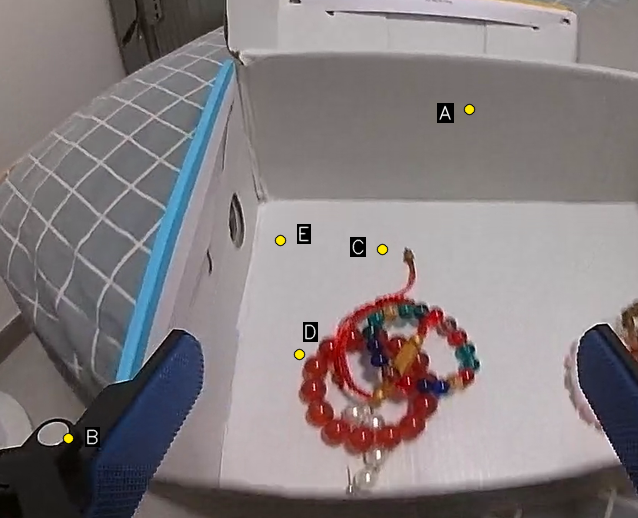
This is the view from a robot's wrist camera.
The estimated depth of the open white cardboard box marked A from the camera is twenty-eight centimetres.
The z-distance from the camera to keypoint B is seven centimetres.
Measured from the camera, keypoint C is thirty-two centimetres away.
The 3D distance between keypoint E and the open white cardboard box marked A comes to fifteen centimetres.
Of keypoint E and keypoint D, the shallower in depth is keypoint D.
